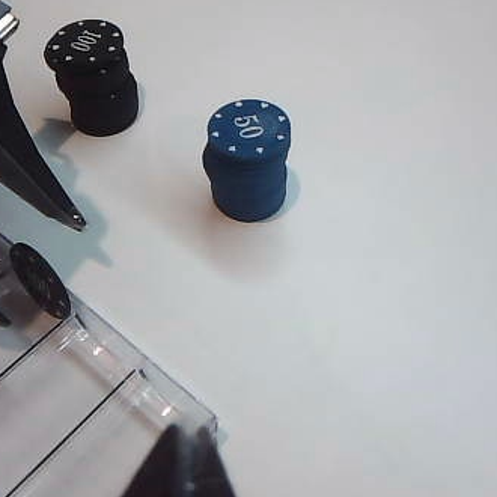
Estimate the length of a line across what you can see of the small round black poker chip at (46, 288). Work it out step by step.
Real size ≈ 4.0 cm
Endpoints: (12, 246), (69, 316)
Size in the image = √((69 - 12)² + (316 - 246)²) = 90 px
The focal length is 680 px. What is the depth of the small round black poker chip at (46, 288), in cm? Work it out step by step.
Depth = focal length · real size / size in the image = 680 · 4.0 / 90 = 30.2 cm
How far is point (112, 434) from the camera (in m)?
0.274
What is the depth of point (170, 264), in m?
0.330
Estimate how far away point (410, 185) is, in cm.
36.1
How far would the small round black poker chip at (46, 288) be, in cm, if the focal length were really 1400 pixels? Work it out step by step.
Depth = focal length · real size / size in the image = 1400 · 4.0 / 90 = 62.2 cm
